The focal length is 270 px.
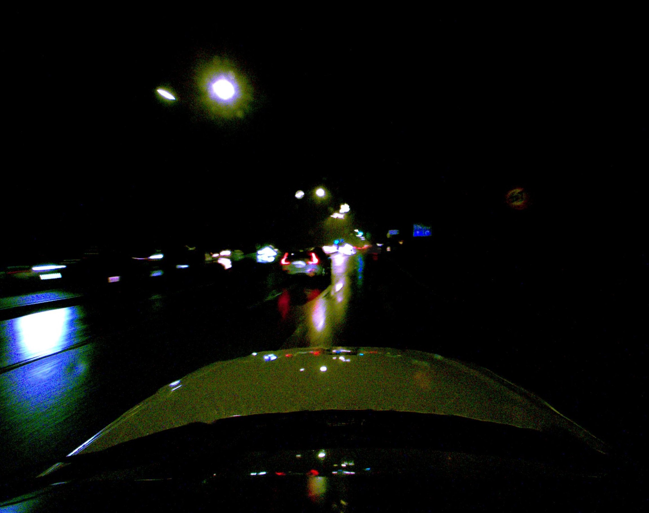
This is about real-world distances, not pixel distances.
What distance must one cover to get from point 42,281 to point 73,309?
205 inches

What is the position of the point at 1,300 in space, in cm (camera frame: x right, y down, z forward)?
(-798, 105, 719)

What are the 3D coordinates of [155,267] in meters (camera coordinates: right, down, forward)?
(-11.49, 0.74, 19.29)

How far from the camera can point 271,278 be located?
1299cm

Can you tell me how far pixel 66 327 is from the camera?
17.8 feet

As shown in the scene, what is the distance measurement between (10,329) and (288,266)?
24.4ft

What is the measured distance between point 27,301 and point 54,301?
19.7 inches

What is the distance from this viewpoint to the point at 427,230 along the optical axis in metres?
17.6

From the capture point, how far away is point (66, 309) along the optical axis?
6831 millimetres

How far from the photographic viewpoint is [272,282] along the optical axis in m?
11.6

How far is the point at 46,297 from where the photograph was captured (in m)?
7.64

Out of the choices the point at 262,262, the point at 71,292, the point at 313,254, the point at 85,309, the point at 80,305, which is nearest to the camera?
the point at 85,309

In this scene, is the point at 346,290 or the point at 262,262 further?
the point at 262,262

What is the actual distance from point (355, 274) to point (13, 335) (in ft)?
39.9

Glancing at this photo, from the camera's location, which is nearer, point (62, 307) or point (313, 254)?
point (62, 307)

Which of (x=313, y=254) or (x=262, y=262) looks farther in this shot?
(x=262, y=262)

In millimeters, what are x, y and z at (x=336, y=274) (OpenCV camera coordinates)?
(684, 937, 14620)

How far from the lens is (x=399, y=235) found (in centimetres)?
6699

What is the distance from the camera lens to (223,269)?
16.5 meters

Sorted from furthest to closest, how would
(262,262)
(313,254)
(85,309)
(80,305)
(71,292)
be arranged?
(262,262) > (313,254) > (71,292) > (80,305) > (85,309)

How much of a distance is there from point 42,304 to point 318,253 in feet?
26.2

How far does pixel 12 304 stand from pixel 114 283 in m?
3.45

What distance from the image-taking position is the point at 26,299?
24.0ft
